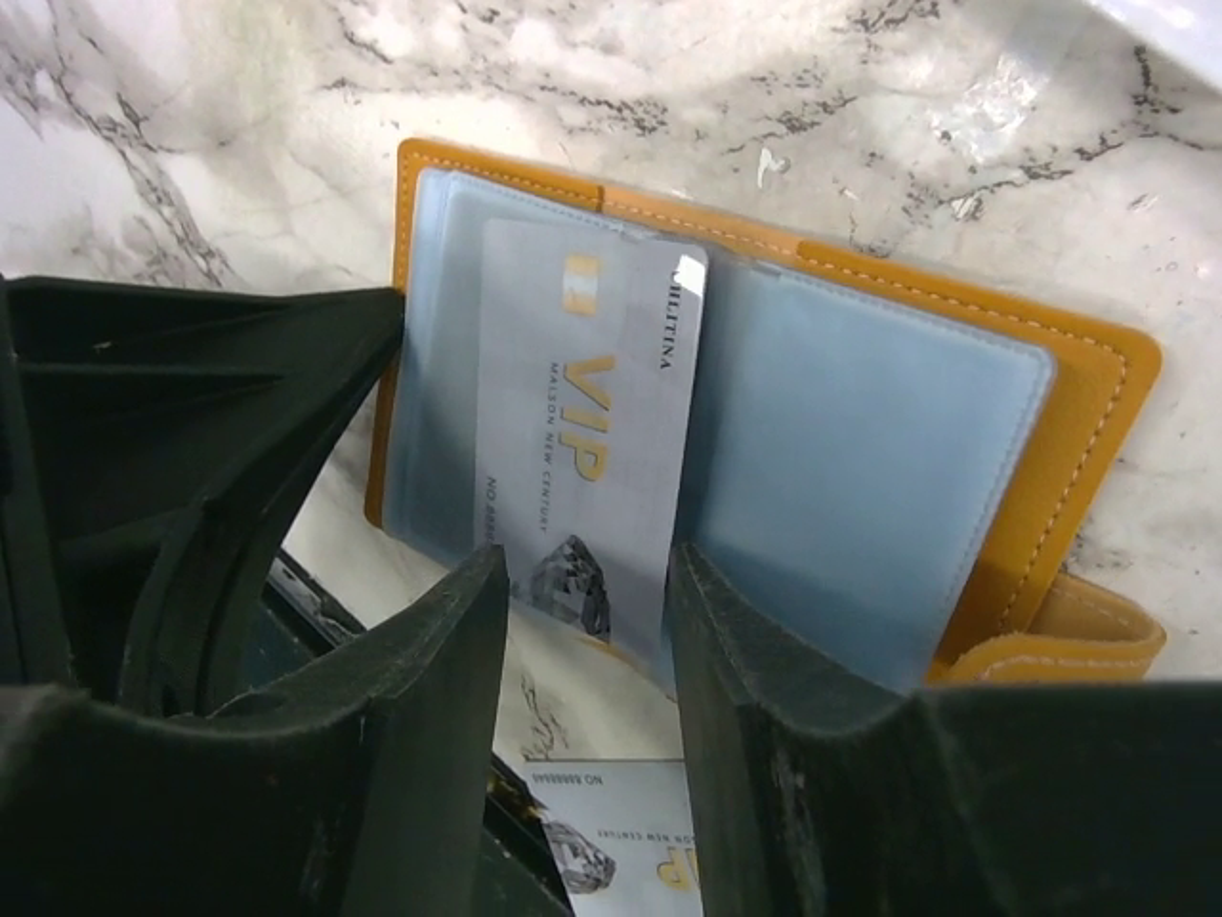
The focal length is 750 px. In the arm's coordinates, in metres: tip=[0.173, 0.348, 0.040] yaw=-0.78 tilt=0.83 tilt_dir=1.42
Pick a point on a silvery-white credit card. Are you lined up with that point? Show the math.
Silvery-white credit card: pixel (594, 423)
Going straight down, the gripper lands at: (615, 545)
Error right in the image ≈ -0.004 m
Error up in the image ≈ 0.025 m
Image right, in the arm's axes = (cos(yaw), sin(yaw)) = (cos(-0.78), sin(-0.78)) = (0.711, -0.703)
Image up, in the arm's axes = (-sin(yaw), cos(yaw)) = (0.703, 0.711)
Move = error right × image right + error up × image up = -0.004 × (0.711, -0.703) + 0.025 × (0.703, 0.711) = (0.015, 0.021) m
Goal = tip + move = (0.173, 0.348) + (0.015, 0.021) = (0.188, 0.369) m
Distance to move = √(0.015² + 0.021²) = 0.026 m
Lined up (within 0.02 m)? 0.026 ≥ 0.02, so no
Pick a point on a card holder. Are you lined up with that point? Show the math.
Card holder: pixel (1070, 383)
Going straight down, the gripper lands at: (615, 545)
Error right in the image ≈ 0.079 m
Error up in the image ≈ 0.037 m
Image right, in the arm's axes = (cos(yaw), sin(yaw)) = (cos(-0.78), sin(-0.78)) = (0.711, -0.703)
Image up, in the arm's axes = (-sin(yaw), cos(yaw)) = (0.703, 0.711)
Move = error right × image right + error up × image up = 0.079 × (0.711, -0.703) + 0.037 × (0.703, 0.711) = (0.082, -0.029) m
Goal = tip + move = (0.173, 0.348) + (0.082, -0.029) = (0.255, 0.319) m
Distance to move = √(0.082² + (-0.029)²) = 0.087 m
Lined up (within 0.02 m)? 0.087 ≥ 0.02, so no
